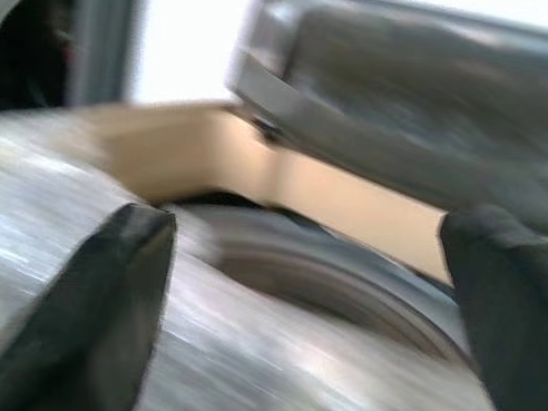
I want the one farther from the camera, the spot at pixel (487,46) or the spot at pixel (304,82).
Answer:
the spot at pixel (304,82)
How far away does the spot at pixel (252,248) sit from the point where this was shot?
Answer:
21.9 inches
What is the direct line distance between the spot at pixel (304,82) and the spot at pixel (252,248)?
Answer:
8.1 inches
